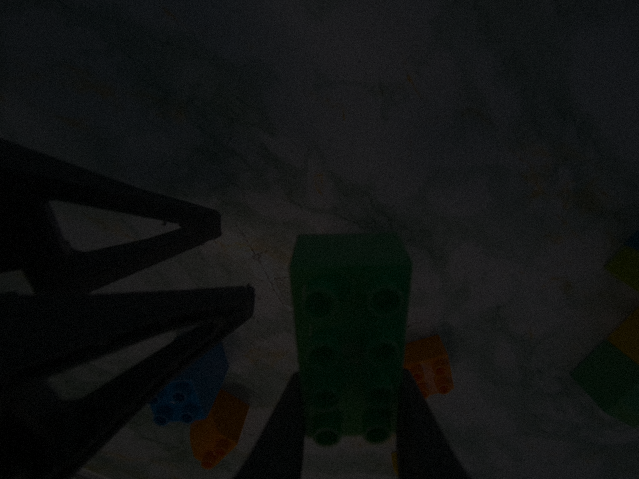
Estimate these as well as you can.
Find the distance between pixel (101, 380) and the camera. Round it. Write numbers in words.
nine inches
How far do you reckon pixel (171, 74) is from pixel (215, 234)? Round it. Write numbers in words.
three inches
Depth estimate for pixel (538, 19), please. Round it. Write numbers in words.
five inches
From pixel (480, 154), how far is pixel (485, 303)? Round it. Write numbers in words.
four inches
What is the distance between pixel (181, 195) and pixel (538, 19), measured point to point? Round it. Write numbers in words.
eight inches
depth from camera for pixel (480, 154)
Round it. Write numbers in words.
six inches
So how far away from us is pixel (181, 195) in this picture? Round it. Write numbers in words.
seven inches
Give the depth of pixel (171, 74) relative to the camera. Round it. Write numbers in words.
six inches
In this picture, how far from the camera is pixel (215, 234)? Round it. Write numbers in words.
six inches
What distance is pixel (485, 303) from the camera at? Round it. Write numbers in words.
seven inches
